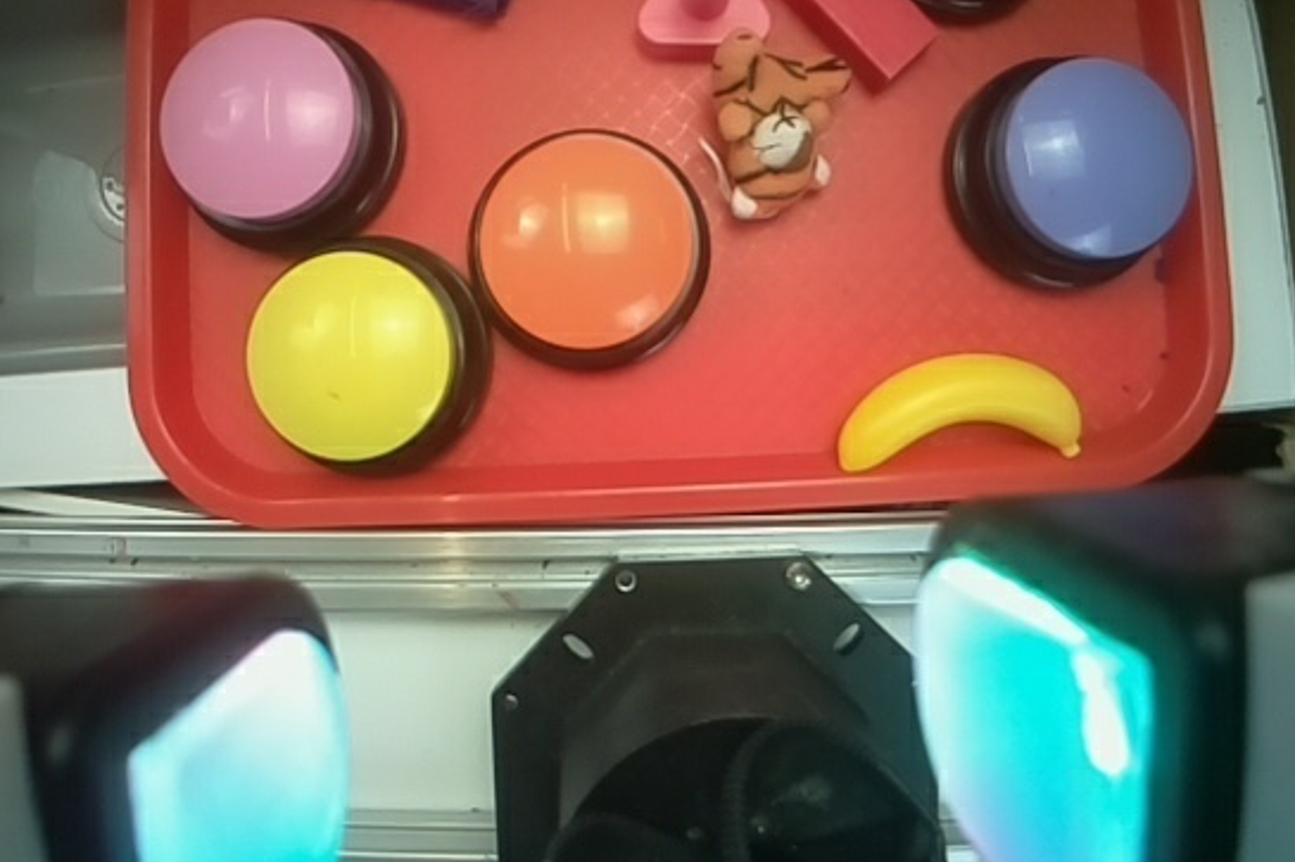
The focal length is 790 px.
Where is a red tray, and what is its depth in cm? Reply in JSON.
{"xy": [635, 449], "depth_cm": 28.9}
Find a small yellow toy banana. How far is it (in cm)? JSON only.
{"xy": [961, 412], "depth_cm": 27.1}
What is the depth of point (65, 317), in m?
0.287
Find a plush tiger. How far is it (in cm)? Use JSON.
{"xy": [773, 119], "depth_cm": 26.4}
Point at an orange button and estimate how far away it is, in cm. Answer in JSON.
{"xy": [590, 243], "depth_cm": 26.0}
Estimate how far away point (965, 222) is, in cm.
28.6
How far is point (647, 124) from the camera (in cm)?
29.2
